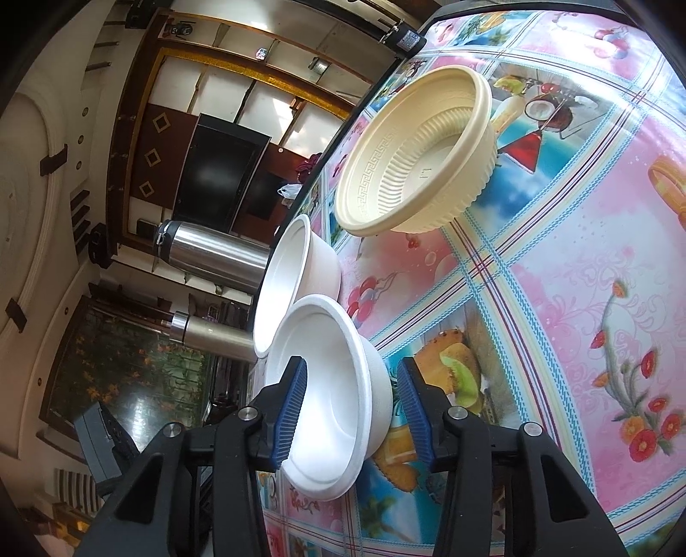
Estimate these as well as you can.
whether the surface at (x=241, y=124) is farther from the viewer than the surface at (x=330, y=273)
yes
Could you estimate how far the surface at (x=333, y=134) is from the camera, in meters? A rough figure will do. Leave out the unit.
2.06
Quick one: depth of the surface at (x=522, y=101), in meters? A rough figure will do. Leave out the unit.
0.11
